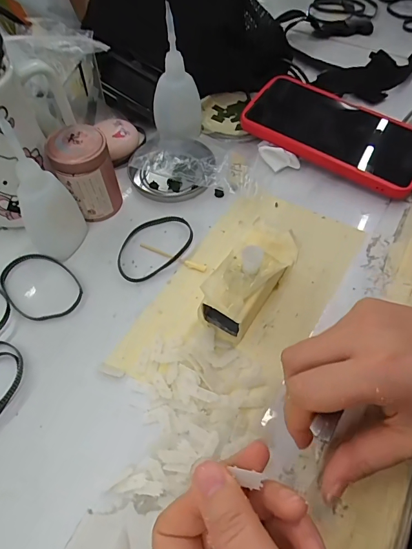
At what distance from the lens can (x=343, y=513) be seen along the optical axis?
0.688 feet

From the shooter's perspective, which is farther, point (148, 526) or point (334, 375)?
point (148, 526)

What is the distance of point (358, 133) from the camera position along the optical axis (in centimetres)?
37.1

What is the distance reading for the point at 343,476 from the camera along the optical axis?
0.640 feet

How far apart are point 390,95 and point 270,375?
349 mm

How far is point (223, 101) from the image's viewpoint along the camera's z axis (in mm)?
414

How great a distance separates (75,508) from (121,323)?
0.114 meters

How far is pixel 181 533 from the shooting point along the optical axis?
0.170 meters

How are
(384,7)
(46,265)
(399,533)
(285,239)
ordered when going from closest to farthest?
(399,533)
(285,239)
(46,265)
(384,7)

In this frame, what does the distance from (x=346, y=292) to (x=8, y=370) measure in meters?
0.244

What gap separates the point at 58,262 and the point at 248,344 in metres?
0.164

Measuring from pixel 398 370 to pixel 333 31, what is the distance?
19.43 inches

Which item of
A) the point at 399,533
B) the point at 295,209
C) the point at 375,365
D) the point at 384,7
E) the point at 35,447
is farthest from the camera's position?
the point at 384,7

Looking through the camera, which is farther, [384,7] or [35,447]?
[384,7]

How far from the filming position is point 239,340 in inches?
10.42

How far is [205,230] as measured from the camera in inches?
12.61

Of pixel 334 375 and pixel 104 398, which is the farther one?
pixel 104 398

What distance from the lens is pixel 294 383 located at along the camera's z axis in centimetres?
19.7

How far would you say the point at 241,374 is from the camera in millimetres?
251

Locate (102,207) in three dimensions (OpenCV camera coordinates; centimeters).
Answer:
(-8.6, -5.6, 31.8)

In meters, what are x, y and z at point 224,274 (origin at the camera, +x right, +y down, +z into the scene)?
(0.012, 0.000, 0.257)

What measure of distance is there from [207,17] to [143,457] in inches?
14.68

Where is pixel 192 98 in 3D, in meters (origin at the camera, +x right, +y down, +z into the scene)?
(-0.013, -0.165, 0.359)
